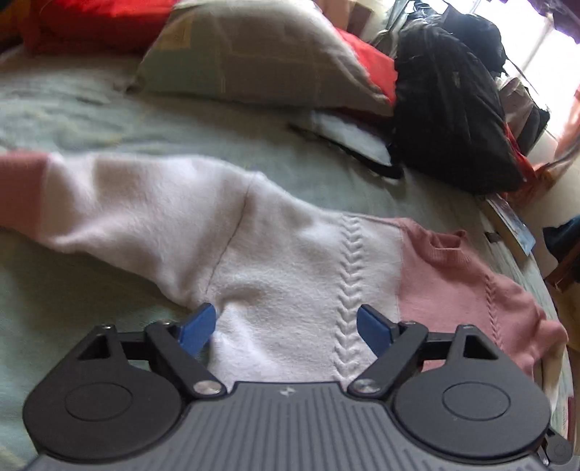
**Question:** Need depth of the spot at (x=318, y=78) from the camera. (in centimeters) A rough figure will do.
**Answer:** 38 cm

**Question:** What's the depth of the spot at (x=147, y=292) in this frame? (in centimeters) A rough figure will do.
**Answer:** 16 cm

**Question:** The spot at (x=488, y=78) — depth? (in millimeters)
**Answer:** 417 mm

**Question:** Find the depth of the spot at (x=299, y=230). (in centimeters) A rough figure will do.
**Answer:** 23 cm

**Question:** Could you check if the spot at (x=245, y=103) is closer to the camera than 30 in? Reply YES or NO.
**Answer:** YES

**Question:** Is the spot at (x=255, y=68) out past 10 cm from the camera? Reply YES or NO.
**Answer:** YES

